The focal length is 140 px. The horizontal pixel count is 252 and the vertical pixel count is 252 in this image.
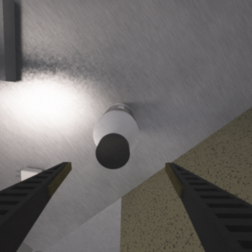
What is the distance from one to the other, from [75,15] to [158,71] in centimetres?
17.5

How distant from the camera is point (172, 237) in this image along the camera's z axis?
546 mm

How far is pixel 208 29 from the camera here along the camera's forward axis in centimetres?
26.0

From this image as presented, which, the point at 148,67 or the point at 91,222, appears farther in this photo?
the point at 91,222

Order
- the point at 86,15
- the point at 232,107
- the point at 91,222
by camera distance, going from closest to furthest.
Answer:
1. the point at 86,15
2. the point at 232,107
3. the point at 91,222

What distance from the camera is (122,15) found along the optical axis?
25.2 centimetres

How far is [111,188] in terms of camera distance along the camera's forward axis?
1.096 feet

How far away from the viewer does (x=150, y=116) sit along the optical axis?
0.968 feet

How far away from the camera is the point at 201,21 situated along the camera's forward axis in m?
0.256

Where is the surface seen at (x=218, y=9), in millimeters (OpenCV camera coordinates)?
(159, -200, 253)

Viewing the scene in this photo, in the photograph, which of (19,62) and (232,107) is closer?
(19,62)

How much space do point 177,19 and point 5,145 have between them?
1.402 ft

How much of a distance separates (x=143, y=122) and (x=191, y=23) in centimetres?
19.4

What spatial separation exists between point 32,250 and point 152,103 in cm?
59.8

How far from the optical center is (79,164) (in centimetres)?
31.9

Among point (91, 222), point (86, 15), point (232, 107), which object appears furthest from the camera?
point (91, 222)

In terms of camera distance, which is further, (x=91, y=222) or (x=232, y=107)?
(x=91, y=222)

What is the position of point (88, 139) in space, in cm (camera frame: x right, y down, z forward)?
(-8.0, 2.9, 30.5)

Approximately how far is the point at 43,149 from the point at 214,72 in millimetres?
386

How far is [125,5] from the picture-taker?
0.249m

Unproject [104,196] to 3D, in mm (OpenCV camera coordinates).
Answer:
(-51, 173, 340)

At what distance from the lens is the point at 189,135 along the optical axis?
0.306 m

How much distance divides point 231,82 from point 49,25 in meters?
0.355
